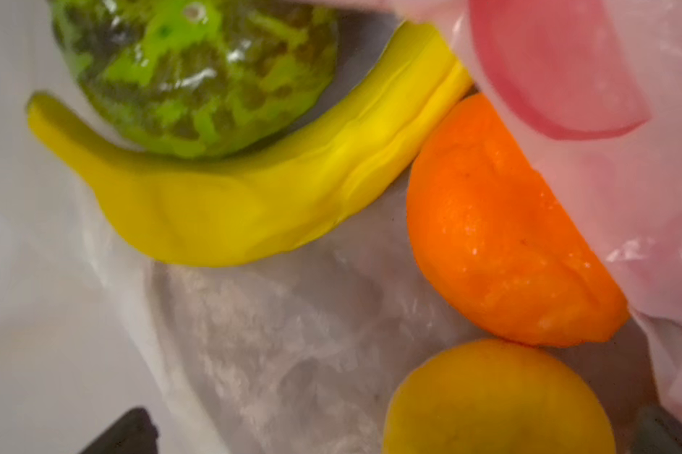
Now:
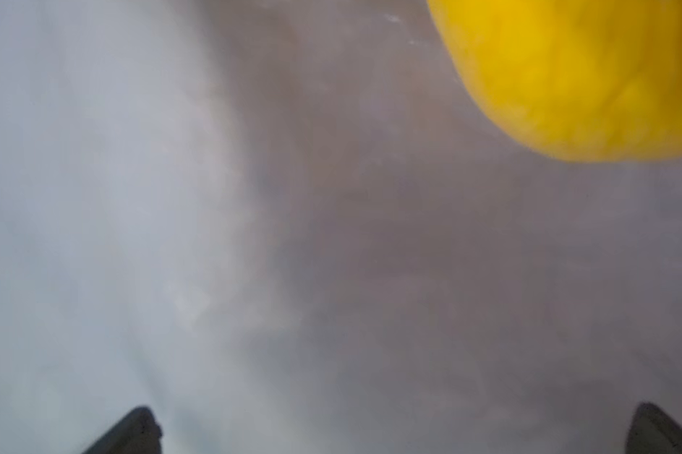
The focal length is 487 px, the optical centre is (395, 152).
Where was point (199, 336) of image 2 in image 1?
out of view
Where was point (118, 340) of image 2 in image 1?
out of view
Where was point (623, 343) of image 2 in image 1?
out of view
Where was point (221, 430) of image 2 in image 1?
out of view
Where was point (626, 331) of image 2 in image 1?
out of view
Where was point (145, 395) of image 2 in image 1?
out of view
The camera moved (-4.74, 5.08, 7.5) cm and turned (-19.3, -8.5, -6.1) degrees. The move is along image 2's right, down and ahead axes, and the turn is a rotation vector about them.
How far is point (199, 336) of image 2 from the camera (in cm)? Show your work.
Same point in image 1: out of view, so can't triangulate
Depth by eye ≈ 14.0 cm
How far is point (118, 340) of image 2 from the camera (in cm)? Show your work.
Same point in image 1: out of view, so can't triangulate
Depth by eye ≈ 14.6 cm
